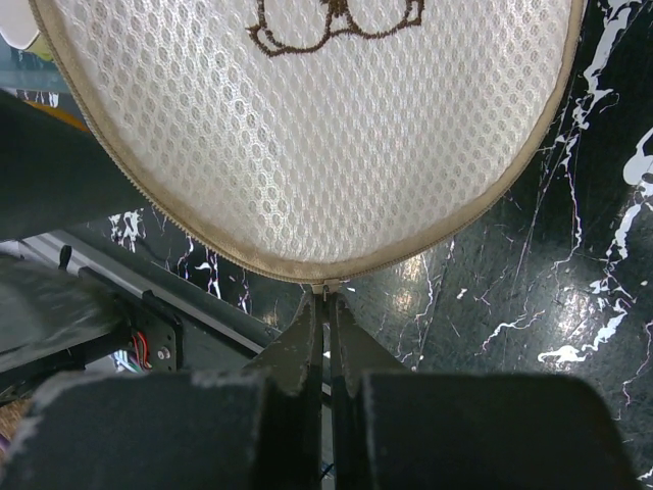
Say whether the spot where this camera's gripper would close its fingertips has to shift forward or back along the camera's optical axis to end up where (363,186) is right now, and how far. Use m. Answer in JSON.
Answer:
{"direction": "back", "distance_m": 0.022}

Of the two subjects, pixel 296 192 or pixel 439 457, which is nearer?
pixel 439 457

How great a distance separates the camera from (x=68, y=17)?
99 mm

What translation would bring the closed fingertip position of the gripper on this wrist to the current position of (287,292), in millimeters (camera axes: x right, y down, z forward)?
(-33, 15, 171)

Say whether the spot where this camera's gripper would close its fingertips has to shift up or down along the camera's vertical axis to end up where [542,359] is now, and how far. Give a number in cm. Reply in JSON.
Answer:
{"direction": "down", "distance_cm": 4.2}

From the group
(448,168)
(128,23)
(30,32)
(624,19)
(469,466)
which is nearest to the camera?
(469,466)

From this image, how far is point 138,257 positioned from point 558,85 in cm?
42.9

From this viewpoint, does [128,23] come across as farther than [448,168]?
No

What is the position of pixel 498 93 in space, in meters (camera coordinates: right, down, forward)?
(0.054, -0.050, 0.128)

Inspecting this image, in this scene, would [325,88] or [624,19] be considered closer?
[325,88]

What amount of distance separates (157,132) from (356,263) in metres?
0.07

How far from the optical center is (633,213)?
0.600 feet

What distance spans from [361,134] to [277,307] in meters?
0.23

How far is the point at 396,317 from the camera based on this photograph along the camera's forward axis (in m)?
0.27

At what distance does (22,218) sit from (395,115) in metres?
0.14

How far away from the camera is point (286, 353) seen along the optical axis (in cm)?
8.8

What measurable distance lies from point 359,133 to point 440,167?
3.0cm

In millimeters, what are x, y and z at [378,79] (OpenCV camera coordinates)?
(14, -50, 118)

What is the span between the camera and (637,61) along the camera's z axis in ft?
0.56

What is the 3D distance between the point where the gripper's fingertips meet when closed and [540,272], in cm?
12.9

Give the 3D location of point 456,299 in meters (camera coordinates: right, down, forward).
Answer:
(0.076, 0.030, 0.241)

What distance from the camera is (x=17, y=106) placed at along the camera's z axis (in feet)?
0.44

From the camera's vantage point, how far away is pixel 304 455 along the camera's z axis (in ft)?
0.19

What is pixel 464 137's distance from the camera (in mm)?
130

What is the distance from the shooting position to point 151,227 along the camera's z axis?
1.337ft

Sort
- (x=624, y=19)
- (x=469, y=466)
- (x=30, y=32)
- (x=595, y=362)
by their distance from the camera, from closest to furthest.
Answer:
(x=469, y=466) → (x=624, y=19) → (x=595, y=362) → (x=30, y=32)

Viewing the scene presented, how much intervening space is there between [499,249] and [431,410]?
208 millimetres
